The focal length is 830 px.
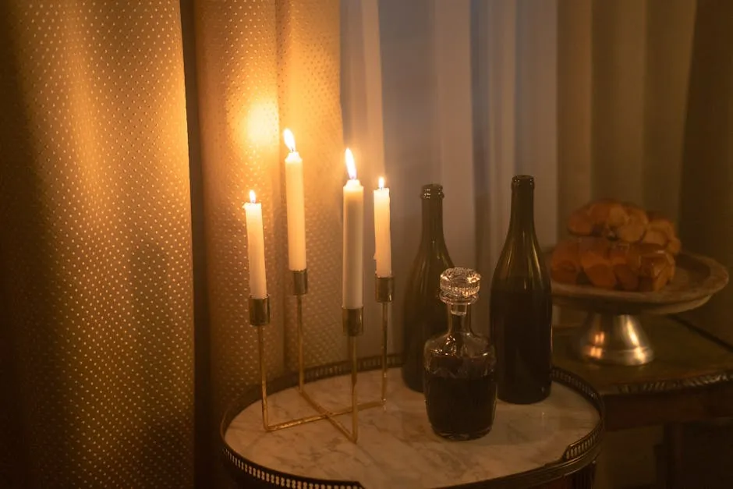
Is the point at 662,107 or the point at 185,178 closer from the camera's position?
the point at 185,178

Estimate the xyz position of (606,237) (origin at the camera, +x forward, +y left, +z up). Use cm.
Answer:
(128, -37, 1)

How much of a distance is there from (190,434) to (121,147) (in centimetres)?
41

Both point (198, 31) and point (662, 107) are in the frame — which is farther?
point (662, 107)

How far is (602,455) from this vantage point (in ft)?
5.27

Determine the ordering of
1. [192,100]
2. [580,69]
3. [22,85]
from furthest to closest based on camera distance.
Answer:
[580,69], [192,100], [22,85]

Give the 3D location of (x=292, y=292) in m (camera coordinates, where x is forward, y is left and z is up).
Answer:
(1.17, 0.11, -0.07)

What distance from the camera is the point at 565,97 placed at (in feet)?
4.65

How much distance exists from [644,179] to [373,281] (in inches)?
22.2

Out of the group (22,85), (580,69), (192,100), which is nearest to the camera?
(22,85)

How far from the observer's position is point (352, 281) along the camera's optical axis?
3.16 feet

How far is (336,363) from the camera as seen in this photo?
122 cm

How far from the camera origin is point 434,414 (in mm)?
1016

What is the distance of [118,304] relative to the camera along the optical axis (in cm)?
109

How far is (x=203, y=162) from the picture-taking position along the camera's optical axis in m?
1.16

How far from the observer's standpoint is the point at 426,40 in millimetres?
1324

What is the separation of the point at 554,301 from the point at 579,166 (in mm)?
324

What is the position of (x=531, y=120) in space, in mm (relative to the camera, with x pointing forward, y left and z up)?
(1388, -276, 207)

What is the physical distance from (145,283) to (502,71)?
66 centimetres

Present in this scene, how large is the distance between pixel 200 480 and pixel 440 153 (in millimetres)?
648

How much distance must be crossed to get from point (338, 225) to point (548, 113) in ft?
1.38

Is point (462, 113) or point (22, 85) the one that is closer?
point (22, 85)

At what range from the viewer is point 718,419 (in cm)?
159
